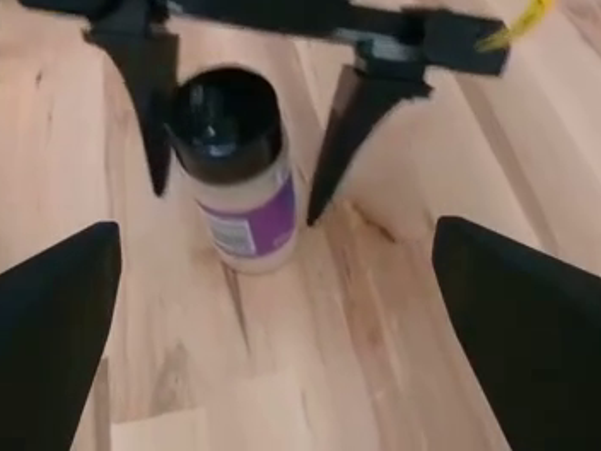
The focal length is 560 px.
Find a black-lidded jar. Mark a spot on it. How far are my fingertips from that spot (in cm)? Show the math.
Where the fingertips would meet: pixel (286, 245), depth ≈ 11.0 cm
Black-lidded jar: pixel (227, 137), depth ≈ 20.4 cm
Forward = object depth - fingertip depth = 20.4 - 11.0 = 9.4 cm
Right of the fingertips ≈ -1.3 cm
Down from the fingertips ≈ -2.3 cm
Distance = sqrt(forward^2 + right^2 + down^2) = sqrt(9.4^2 + (-1.3)^2 + (-2.3)^2) = 9.8 cm
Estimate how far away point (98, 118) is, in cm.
36.8
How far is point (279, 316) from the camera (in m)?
0.275
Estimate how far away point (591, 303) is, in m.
0.069
